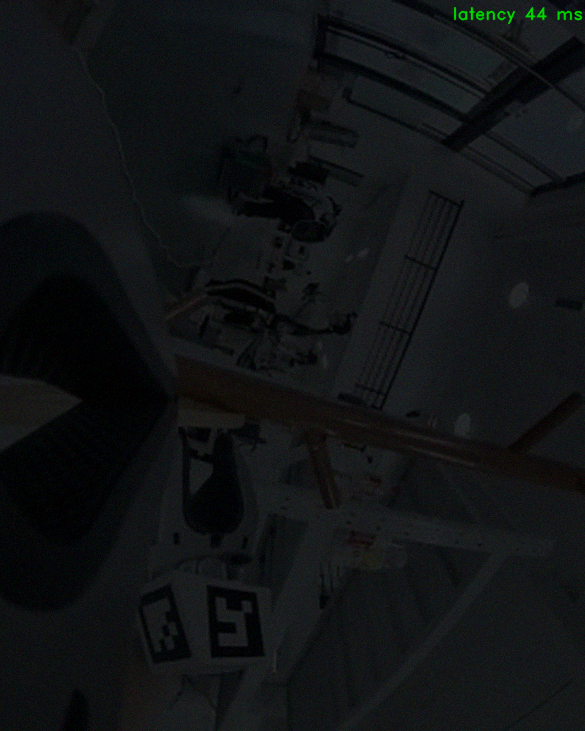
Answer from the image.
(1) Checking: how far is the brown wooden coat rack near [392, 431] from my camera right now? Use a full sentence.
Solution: The range from the camera to the brown wooden coat rack near [392, 431] is 0.25 m.
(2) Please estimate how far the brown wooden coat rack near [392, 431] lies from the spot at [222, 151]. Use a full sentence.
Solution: The segment joining the brown wooden coat rack near [392, 431] and the spot at [222, 151] has a length of 3.01 m.
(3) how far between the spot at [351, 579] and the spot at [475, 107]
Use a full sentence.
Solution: The distance separating the spot at [351, 579] and the spot at [475, 107] is roughly 4.84 m.
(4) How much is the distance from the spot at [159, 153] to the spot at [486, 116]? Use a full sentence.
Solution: distance from the spot at [159, 153] to the spot at [486, 116] is roughly 3.70 m
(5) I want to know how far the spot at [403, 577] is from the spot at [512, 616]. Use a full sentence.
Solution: The distance of the spot at [403, 577] from the spot at [512, 616] is about 1.18 m.
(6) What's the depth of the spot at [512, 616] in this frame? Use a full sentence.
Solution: The estimated depth of the spot at [512, 616] from the camera is 1.27 m.
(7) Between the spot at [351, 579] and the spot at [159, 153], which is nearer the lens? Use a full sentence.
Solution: Out of the spot at [159, 153] and the spot at [351, 579], closest to the camera is the spot at [351, 579].
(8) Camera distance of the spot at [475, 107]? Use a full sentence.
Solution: Seen from the camera, the spot at [475, 107] lies at a depth of 3.08 m.
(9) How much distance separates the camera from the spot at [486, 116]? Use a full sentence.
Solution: The spot at [486, 116] sits 3.02 m from the camera.
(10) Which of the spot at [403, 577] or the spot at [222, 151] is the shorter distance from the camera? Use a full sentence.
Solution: Between the spot at [403, 577] and the spot at [222, 151], the one closer to the camera is the spot at [403, 577].
